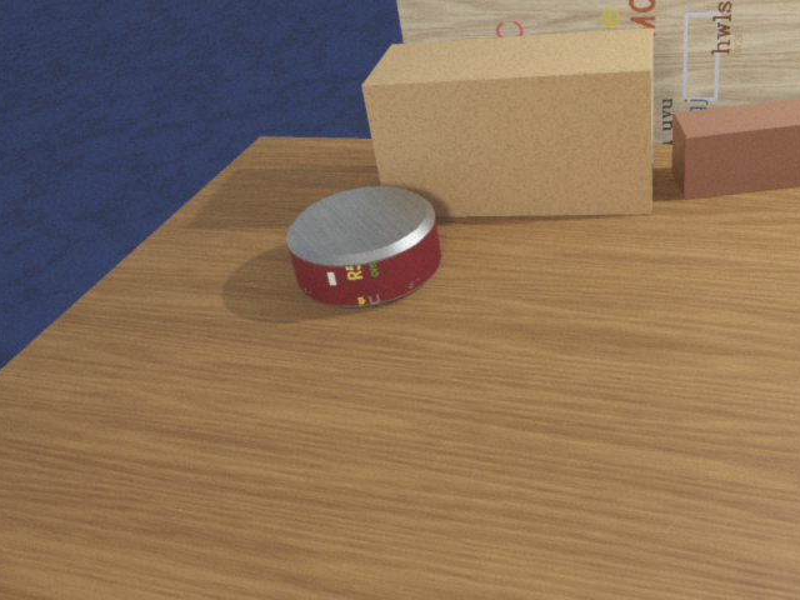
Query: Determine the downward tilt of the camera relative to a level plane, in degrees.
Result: 33 degrees
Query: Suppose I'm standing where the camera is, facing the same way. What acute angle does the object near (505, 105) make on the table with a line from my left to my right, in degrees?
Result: 14 degrees
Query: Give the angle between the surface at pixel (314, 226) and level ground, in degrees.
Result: 0 degrees
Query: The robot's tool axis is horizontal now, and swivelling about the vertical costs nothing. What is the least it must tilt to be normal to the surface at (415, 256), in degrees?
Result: 0 degrees
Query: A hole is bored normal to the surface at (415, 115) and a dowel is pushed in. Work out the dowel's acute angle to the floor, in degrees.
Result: 0 degrees
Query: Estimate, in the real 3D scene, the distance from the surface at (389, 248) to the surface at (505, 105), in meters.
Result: 0.11 m
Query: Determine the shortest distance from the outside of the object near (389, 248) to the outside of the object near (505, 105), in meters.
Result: 0.02 m
